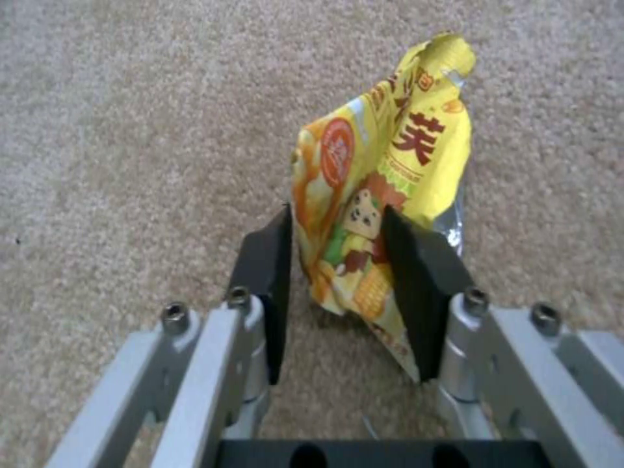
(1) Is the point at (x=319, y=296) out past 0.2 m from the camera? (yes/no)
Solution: no
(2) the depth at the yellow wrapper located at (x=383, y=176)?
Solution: 14.7 cm
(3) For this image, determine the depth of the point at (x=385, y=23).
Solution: 20.9 cm
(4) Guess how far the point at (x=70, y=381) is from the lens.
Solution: 15.1 cm
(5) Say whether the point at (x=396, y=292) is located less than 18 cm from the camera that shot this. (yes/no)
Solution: yes
